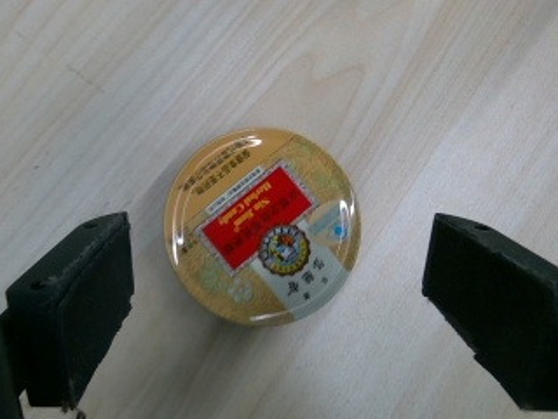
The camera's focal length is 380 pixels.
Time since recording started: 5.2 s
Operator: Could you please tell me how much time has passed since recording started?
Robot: 5.2 s
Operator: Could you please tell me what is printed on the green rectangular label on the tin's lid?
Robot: The rectangular label is actually red, and it reads "Herbal Candy" among other text.
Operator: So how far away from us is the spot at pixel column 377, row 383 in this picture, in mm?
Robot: about 156 millimetres
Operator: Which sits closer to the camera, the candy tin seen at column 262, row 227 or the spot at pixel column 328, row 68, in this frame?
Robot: the candy tin seen at column 262, row 227
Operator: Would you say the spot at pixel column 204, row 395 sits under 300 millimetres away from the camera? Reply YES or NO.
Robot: YES
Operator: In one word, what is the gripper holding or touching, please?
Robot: Nothing
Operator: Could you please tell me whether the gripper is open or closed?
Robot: It is open.
